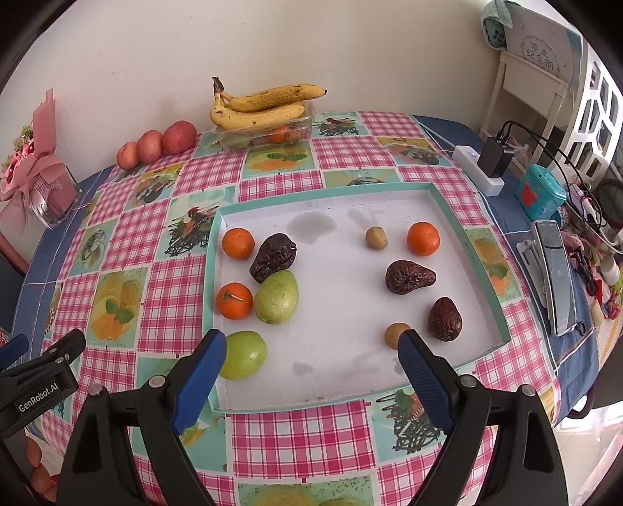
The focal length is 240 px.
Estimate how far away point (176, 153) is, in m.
0.421
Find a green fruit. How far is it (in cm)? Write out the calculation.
Location: (277, 294)
Opposite edges: (276, 272), (276, 323)
Span in pixels = 323 - 272 = 51 px
Real span ~ 4.7 cm
Depth = focal length * real span / span in pixels = 240 * 4.7 / 51 = 22.1 cm
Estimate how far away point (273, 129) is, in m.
0.349
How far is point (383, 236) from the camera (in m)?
0.251
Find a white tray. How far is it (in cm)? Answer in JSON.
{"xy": [329, 354], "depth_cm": 20.9}
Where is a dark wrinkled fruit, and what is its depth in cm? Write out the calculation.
Location: (277, 252)
Opposite edges: (253, 277), (290, 240)
Span in pixels = sqrt((290 - 253)**2 + (277 - 240)**2) = 52 px
Real span ~ 5.4 cm
Depth = focal length * real span / span in pixels = 240 * 5.4 / 52 = 24.9 cm
